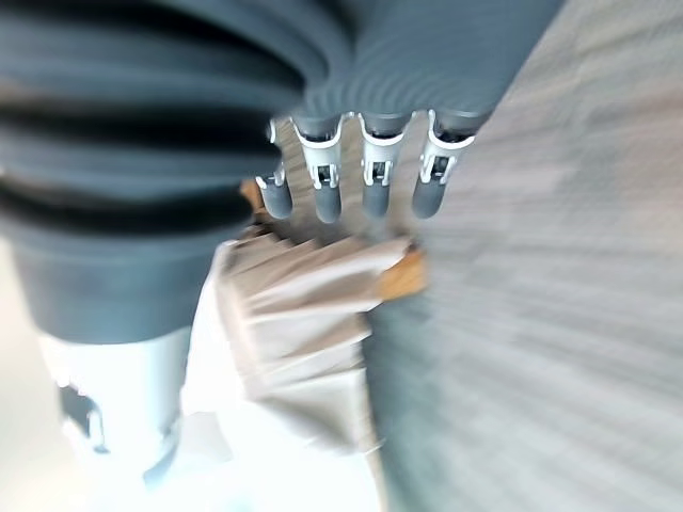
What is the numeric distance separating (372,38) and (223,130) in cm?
3.3

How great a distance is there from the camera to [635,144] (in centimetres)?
49.4

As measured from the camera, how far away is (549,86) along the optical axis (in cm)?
57.7

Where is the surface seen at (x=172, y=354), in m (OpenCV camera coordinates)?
(-0.047, 0.026, 0.105)

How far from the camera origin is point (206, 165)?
0.211 ft

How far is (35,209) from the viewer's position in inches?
2.53

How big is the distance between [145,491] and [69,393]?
0.092 m

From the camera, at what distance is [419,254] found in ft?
3.123

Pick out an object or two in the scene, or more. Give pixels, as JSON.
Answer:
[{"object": "skirt", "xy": [299, 320]}]

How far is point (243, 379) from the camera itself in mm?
877

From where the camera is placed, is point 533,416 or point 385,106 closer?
point 385,106

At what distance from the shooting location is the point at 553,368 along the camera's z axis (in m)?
0.696

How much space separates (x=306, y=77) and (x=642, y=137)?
0.643 metres

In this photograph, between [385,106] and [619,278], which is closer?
[385,106]

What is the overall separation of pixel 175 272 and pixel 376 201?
113 millimetres

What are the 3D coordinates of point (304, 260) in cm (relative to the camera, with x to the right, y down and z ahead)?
(-5.8, -3.2, 94.1)

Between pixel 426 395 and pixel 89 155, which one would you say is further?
pixel 426 395

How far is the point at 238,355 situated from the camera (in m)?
0.906
